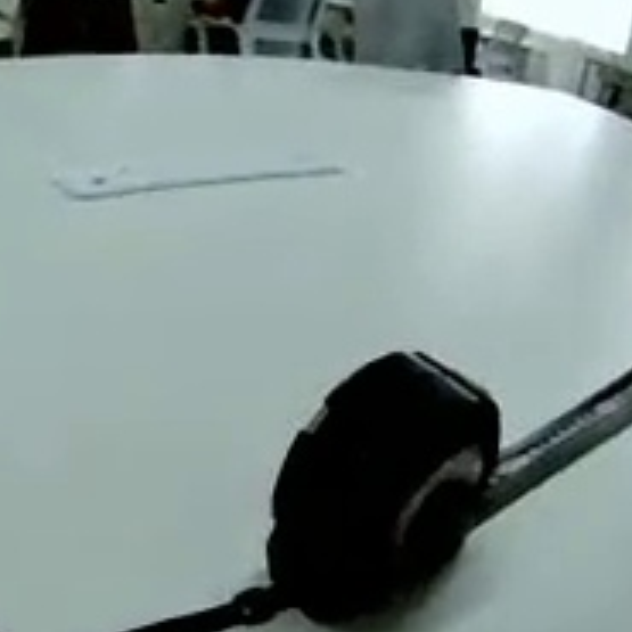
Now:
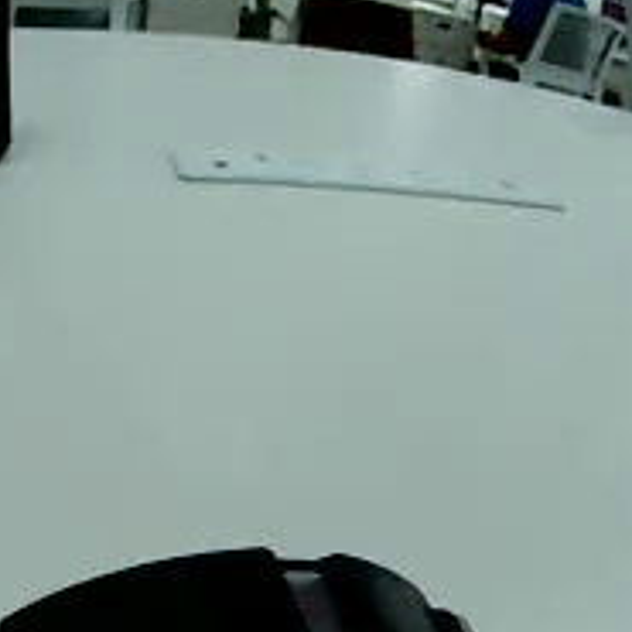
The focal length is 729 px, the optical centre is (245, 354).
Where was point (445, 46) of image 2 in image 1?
[163, 19]
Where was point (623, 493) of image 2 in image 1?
[464, 349]
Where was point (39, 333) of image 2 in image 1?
[74, 326]
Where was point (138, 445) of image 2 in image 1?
[190, 377]
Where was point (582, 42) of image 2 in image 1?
out of view
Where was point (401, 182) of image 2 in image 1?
[229, 172]
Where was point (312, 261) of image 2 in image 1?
[209, 244]
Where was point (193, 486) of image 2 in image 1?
[237, 391]
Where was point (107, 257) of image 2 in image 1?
[76, 266]
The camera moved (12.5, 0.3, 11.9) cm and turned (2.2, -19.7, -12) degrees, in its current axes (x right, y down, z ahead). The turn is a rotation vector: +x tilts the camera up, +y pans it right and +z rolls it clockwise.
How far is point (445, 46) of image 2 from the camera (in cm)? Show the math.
Same point in image 1: (163, 19)
Lens distortion: too large to triangulate
Depth by eye ≈ 321.9 cm
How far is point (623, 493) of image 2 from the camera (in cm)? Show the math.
Same point in image 1: (464, 349)
Lens distortion: too large to triangulate
Depth by eye ≈ 23.7 cm
